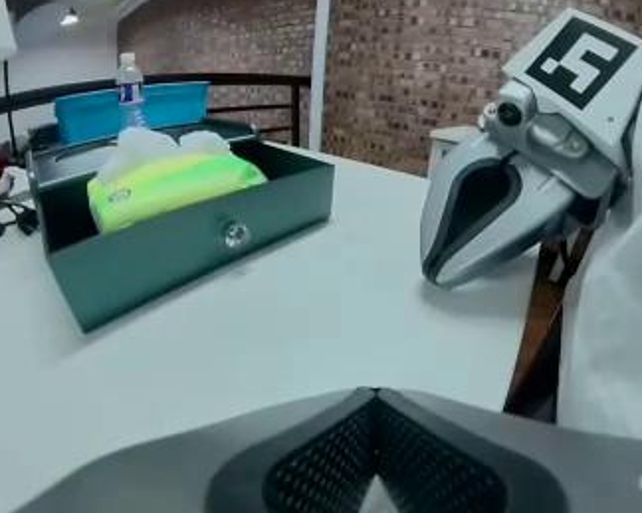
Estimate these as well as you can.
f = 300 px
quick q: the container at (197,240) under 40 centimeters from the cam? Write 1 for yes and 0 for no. 1
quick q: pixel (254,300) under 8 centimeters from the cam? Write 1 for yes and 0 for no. 0
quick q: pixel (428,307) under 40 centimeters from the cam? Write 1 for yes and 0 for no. 1
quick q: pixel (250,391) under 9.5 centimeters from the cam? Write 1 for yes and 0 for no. 0
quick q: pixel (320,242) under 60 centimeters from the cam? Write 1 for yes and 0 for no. 1
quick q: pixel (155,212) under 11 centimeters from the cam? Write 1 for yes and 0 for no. 0
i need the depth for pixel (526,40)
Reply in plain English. About 119.6 centimeters.
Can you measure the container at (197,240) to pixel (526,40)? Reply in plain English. Approximately 198.2 centimeters.
